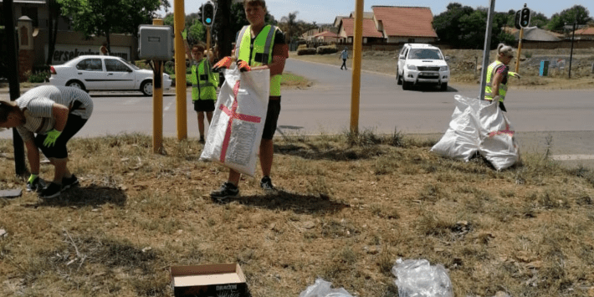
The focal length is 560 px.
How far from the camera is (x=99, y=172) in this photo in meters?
5.95

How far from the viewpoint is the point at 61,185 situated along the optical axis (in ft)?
17.3

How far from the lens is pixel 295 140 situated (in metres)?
8.39

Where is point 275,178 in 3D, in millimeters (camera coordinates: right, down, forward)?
(-231, 325, 6039)

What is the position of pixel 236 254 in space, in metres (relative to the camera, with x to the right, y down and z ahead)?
(-0.44, 0.76, 4.01)

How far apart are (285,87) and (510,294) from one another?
19.2m

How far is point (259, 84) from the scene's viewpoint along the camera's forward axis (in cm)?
503

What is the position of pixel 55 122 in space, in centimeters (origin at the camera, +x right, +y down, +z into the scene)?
(-216, -23, 499)

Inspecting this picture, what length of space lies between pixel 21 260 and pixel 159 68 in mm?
3481

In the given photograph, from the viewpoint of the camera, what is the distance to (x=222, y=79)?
799 cm

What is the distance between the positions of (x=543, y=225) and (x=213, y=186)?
121 inches

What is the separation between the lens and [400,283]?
3.60 metres

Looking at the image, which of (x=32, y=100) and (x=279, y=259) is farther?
(x=32, y=100)

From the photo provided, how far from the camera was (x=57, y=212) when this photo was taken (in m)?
4.73

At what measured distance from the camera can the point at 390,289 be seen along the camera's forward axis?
143 inches

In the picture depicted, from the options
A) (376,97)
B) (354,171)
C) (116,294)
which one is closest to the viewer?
(116,294)

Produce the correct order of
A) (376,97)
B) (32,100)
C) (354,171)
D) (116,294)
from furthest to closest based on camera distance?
1. (376,97)
2. (354,171)
3. (32,100)
4. (116,294)

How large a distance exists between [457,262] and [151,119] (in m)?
9.45

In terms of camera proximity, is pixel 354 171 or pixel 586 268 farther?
pixel 354 171

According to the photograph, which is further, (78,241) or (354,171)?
(354,171)

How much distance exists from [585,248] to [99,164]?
4844 millimetres

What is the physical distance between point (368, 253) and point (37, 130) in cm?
317

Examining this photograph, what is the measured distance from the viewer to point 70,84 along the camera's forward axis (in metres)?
18.3
